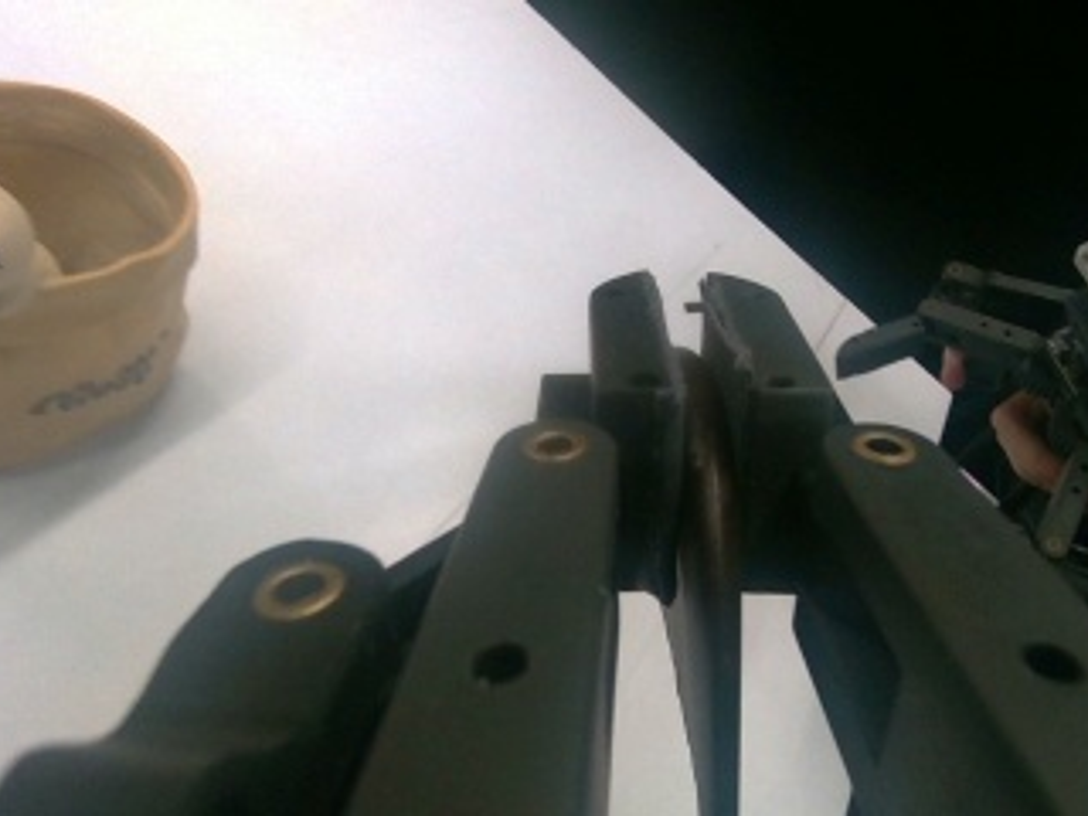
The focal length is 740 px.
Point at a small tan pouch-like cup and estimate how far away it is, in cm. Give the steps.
Location: (35, 375)
Endpoints: (52, 90), (52, 453)
Apparent span = 453 - 90 = 363 px
Real span ~ 10.0 cm
Depth = focal length * real span / apparent span = 740 * 10.0 / 363 = 20.4 cm
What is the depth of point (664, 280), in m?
0.435
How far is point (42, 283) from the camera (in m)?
0.167
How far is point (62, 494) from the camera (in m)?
0.217
